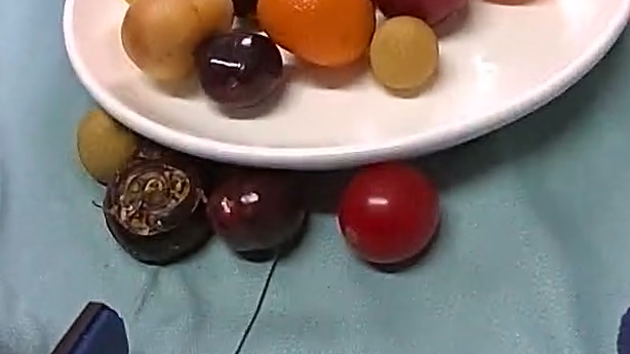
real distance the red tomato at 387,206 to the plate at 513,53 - 4 inches
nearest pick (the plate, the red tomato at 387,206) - the red tomato
